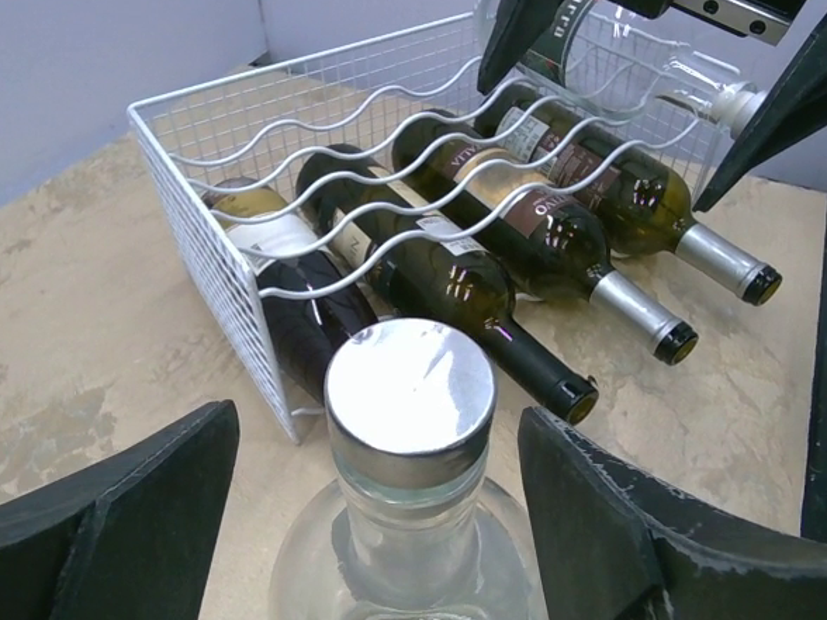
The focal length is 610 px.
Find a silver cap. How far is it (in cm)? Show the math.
Location: (409, 380)
Edges: (325, 403), (494, 403)
Apparent span = 494 - 325 = 169 px
Real span: about 3.2 cm
Distance = focal length * real span / apparent span = 610 * 3.2 / 169 = 11.6 cm
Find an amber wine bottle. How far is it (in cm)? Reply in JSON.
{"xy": [442, 281], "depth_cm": 38.9}
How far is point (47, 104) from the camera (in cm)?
60.4
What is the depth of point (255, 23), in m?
0.82
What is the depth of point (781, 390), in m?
0.41
